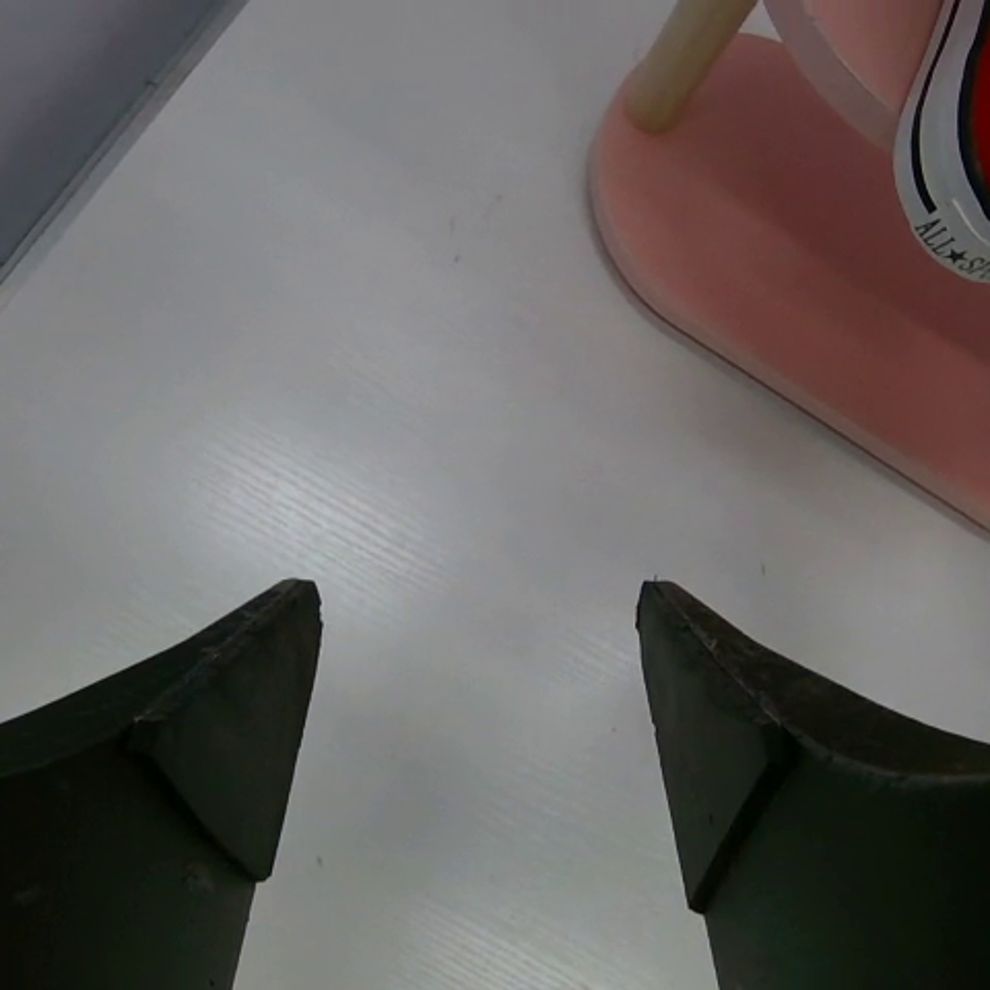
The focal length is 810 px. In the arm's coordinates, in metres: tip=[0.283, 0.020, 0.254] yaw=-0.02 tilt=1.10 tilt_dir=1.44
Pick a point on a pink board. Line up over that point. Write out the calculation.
Pink board: pixel (753, 225)
Going straight down, the gripper lands at: (385, 637)
Offset right in the picture ≈ 0.186 m
Offset up in the picture ≈ 0.217 m
Picture right, in the arm's axes = (cos(yaw), sin(yaw)) = (cos(-0.02), sin(-0.02)) = (1.000, -0.020)
Picture up, in the arm's axes = (-sin(yaw), cos(yaw)) = (0.020, 1.000)
Move = offset right × picture right + offset up × picture up = 0.186 × (1.000, -0.020) + 0.217 × (0.020, 1.000) = (0.190, 0.213) m
Goal = tip + move = (0.283, 0.020) + (0.190, 0.213) = (0.473, 0.233) m
Length of the move = √(0.190² + 0.213²) = 0.285 m
Lined up to begin with (within 0.02 m)? 0.285 ≥ 0.02, so no
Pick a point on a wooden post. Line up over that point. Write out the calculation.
Wooden post: pixel (698, 31)
Going straight down, the gripper lands at: (385, 637)
Offset right in the picture ≈ 0.122 m
Offset up in the picture ≈ 0.262 m
Picture right, in the arm's axes = (cos(yaw), sin(yaw)) = (cos(-0.02), sin(-0.02)) = (1.000, -0.020)
Picture up, in the arm's axes = (-sin(yaw), cos(yaw)) = (0.020, 1.000)
Move = offset right × picture right + offset up × picture up = 0.122 × (1.000, -0.020) + 0.262 × (0.020, 1.000) = (0.127, 0.260) m
Goal = tip + move = (0.283, 0.020) + (0.127, 0.260) = (0.410, 0.280) m
Length of the move = √(0.127² + 0.260²) = 0.289 m
Lined up to begin with (within 0.02 m)? 0.289 ≥ 0.02, so no
